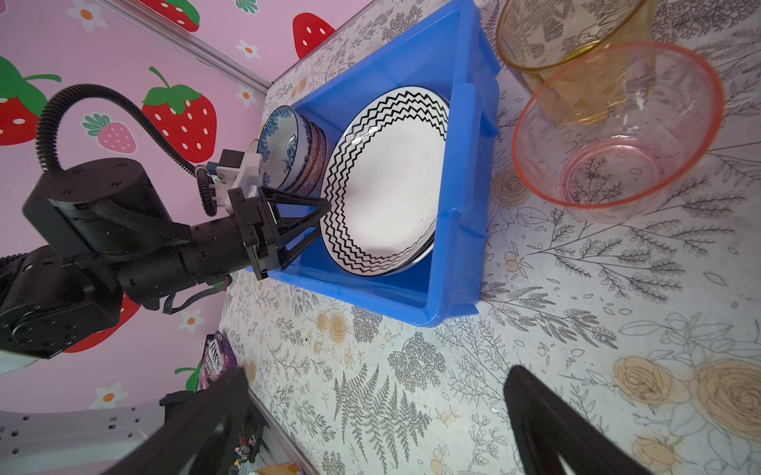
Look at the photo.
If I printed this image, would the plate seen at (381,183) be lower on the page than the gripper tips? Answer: No.
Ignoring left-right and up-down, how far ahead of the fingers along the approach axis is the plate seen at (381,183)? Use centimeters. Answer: About 27.6cm.
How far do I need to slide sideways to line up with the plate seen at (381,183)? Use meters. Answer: It's 0.011m right.
